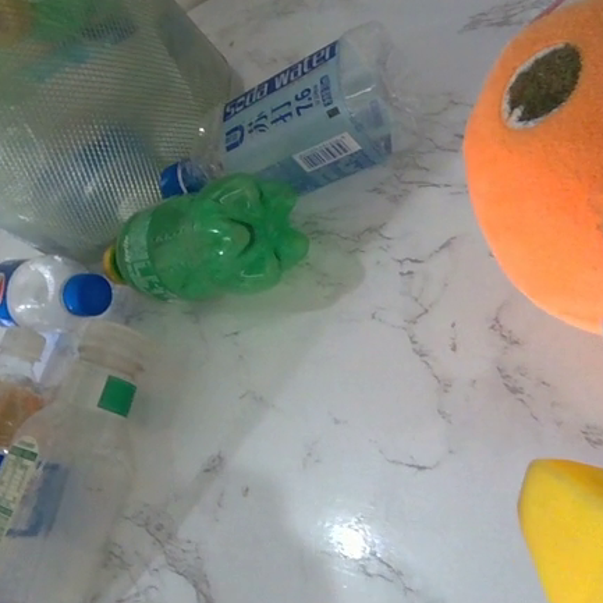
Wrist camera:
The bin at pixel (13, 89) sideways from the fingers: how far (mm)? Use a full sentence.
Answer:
With respect to the gripper tips, the lateral displacement of the bin at pixel (13, 89) is 128 millimetres to the left.
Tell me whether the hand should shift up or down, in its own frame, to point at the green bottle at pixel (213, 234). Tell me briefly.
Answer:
Move down.
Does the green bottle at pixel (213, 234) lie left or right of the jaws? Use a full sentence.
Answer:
To grasp the green bottle at pixel (213, 234), the jaws have to slide left.
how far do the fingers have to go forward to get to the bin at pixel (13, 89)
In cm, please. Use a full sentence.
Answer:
Looking down the gripper's axis, the fingertips are behind the bin at pixel (13, 89) by 23 centimetres.
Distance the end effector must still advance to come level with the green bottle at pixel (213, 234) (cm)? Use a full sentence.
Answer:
Only counting the approach direction, the green bottle at pixel (213, 234) is forward of the fingertip plane by 18 centimetres.
